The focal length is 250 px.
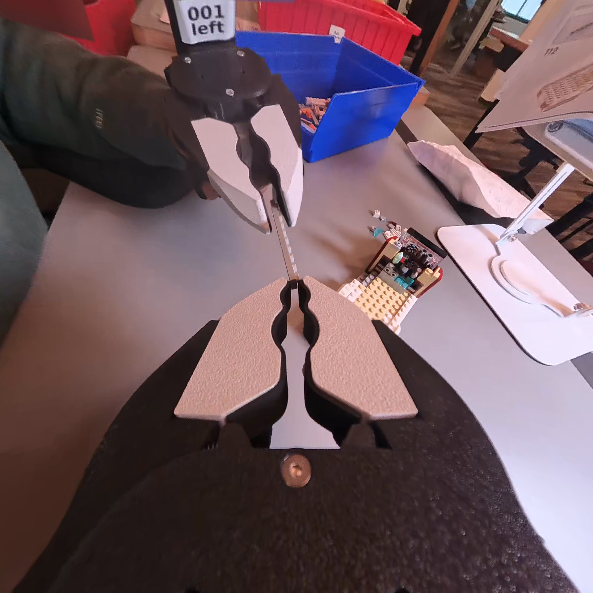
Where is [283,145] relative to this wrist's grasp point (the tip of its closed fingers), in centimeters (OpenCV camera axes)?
(-0.8, -9.7, 3.0)

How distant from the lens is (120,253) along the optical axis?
0.244 meters

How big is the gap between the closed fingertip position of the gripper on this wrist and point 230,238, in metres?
0.172

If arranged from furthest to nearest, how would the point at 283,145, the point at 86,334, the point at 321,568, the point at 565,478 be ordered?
the point at 565,478, the point at 86,334, the point at 283,145, the point at 321,568

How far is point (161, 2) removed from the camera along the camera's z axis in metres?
0.622

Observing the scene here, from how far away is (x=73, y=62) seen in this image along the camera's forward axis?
0.237 metres

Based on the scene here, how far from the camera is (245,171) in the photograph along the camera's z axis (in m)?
0.164

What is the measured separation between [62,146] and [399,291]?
1.322ft

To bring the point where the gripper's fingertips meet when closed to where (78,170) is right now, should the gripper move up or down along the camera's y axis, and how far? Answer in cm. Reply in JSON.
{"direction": "up", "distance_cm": 13.0}

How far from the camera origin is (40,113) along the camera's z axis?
0.248m

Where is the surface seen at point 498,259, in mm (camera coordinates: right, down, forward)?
(300, -55, 369)

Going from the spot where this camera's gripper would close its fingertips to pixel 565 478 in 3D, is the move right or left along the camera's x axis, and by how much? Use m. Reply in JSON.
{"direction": "right", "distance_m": 0.239}

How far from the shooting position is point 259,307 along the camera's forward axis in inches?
4.05

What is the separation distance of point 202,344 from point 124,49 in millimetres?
899

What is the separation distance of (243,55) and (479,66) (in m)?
7.123

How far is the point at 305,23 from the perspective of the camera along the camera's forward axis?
24.21 inches

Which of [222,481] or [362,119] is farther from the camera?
[362,119]

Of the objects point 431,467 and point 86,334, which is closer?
point 431,467

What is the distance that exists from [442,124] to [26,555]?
3.179 feet

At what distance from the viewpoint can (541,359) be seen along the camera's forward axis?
0.942 feet

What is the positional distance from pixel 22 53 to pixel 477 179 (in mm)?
578

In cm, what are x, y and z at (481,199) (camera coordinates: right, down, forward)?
(29.6, -15.5, 39.8)

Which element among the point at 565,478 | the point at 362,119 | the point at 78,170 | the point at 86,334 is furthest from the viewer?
the point at 362,119

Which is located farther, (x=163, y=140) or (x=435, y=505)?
(x=163, y=140)

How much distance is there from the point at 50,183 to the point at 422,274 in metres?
0.417

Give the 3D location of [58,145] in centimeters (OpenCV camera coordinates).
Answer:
(-26.0, -16.6, 27.2)

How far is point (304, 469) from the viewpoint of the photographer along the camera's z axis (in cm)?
5.1
